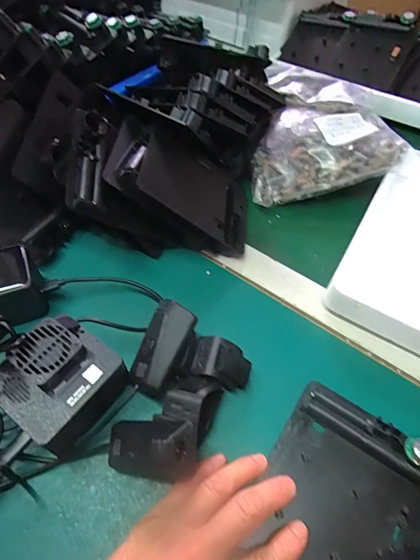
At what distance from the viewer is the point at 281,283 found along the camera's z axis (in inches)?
14.19

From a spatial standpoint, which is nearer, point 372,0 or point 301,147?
point 301,147

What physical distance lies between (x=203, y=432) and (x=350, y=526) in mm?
117

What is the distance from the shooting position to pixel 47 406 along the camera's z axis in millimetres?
239

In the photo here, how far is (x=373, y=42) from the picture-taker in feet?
1.91

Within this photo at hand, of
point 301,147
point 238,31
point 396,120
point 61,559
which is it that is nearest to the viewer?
point 61,559

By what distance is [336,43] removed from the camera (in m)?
0.61

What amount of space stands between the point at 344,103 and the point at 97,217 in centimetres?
36.9

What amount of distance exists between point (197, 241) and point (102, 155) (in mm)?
123

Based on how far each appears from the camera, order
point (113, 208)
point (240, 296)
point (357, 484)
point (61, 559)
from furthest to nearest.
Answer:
point (240, 296) → point (113, 208) → point (357, 484) → point (61, 559)

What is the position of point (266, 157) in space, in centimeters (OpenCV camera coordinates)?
(7.1, -15.4, 43.8)

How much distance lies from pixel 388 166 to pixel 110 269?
1.164 ft

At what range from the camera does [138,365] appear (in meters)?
0.27

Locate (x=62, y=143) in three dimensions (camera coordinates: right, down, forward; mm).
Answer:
(-144, -133, 340)

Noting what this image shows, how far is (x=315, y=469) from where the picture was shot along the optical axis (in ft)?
0.85

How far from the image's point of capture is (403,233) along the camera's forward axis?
0.38 metres

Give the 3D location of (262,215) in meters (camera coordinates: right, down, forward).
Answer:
(0.064, -0.078, 0.425)

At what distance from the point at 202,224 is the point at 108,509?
0.25 meters

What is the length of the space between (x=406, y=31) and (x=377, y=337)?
533 mm

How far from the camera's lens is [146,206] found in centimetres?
32.5

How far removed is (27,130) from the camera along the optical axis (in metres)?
0.33

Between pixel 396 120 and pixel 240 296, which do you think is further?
pixel 396 120

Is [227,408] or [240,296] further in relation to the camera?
[240,296]
